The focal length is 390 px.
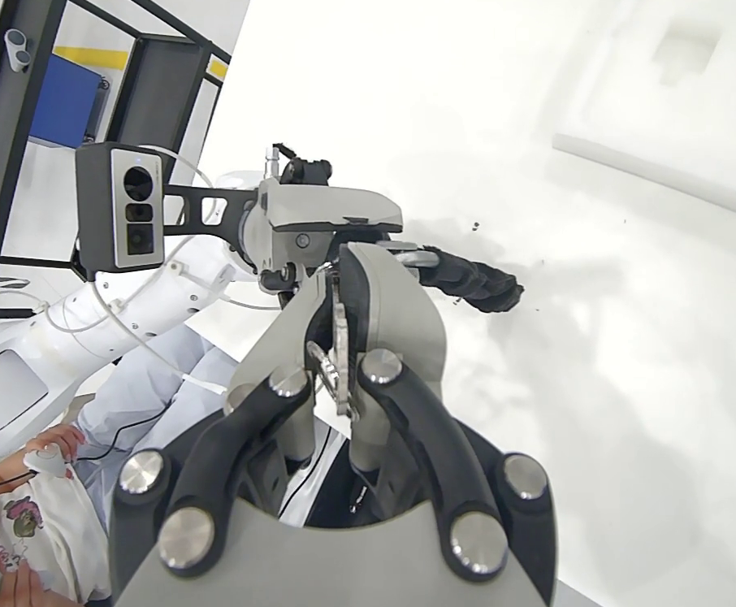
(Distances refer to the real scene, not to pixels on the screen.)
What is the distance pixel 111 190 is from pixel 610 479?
0.461 meters

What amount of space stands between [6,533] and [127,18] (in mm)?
2452

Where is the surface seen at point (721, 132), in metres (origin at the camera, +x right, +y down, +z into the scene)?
(0.291, -0.138, 0.301)

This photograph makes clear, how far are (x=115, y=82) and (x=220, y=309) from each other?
206.5cm

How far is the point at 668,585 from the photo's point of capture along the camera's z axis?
347mm

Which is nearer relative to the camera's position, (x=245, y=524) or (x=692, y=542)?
(x=245, y=524)

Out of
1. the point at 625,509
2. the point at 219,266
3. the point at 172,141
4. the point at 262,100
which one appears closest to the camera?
the point at 219,266

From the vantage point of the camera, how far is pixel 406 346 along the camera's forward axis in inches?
3.93

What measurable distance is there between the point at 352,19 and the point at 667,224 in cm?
46.0

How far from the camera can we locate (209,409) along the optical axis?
69.3 cm

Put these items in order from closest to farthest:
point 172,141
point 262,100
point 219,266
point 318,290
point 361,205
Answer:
point 318,290 < point 361,205 < point 219,266 < point 262,100 < point 172,141

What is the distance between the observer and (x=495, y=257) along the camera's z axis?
1.372 feet

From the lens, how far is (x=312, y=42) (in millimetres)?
524

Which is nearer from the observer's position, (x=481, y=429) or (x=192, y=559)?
(x=192, y=559)

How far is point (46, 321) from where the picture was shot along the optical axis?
334 millimetres

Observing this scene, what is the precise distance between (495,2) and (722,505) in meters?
0.548

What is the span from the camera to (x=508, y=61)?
40.8cm

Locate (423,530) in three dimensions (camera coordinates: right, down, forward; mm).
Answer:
(9, 37, 64)

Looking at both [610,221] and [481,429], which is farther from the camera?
[481,429]

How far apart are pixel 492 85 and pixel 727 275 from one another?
292 mm

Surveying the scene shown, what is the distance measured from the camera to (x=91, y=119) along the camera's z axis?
186.8 centimetres

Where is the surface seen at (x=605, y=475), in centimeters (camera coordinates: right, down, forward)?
(22.1, 16.2, 37.3)

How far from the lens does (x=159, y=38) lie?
3.405 feet
